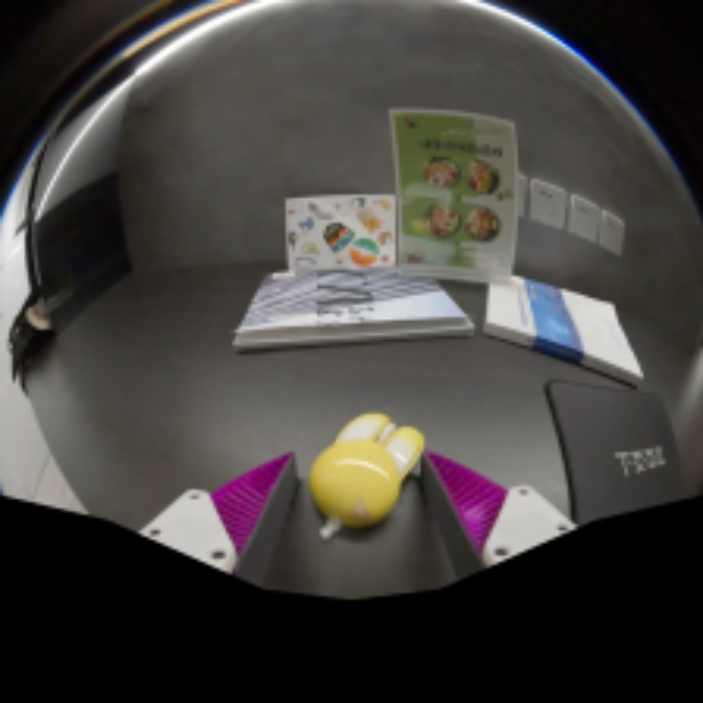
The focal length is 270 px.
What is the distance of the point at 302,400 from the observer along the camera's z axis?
255 millimetres

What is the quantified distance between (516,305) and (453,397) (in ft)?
0.71

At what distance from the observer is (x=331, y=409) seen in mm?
246

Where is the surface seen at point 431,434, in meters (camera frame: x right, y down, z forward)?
(0.068, 0.072, 0.220)

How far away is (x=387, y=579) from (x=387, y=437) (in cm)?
10.4

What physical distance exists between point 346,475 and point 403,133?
0.47 meters

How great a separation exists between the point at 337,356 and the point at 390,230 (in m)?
0.31

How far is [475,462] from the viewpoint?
19.4 centimetres

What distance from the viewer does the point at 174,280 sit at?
1.820 feet

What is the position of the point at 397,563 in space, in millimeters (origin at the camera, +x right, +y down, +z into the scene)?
(29, 136, 134)

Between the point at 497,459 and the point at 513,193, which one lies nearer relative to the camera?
the point at 497,459

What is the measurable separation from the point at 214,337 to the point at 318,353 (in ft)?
0.51

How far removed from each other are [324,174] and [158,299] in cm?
43.4

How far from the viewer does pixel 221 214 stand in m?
0.55

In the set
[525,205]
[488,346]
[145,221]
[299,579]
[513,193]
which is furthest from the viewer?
[145,221]

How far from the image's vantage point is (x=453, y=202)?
1.266 ft

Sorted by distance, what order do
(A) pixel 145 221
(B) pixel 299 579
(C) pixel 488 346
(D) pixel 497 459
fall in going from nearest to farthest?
(B) pixel 299 579, (D) pixel 497 459, (C) pixel 488 346, (A) pixel 145 221

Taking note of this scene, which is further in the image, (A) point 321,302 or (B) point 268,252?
(B) point 268,252

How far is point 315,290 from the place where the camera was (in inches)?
16.79

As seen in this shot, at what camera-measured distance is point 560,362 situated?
0.29m

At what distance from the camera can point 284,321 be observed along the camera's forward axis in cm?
34.7

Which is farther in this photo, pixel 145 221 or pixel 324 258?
pixel 145 221

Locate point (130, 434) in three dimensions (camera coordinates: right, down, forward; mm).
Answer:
(-233, 88, 204)
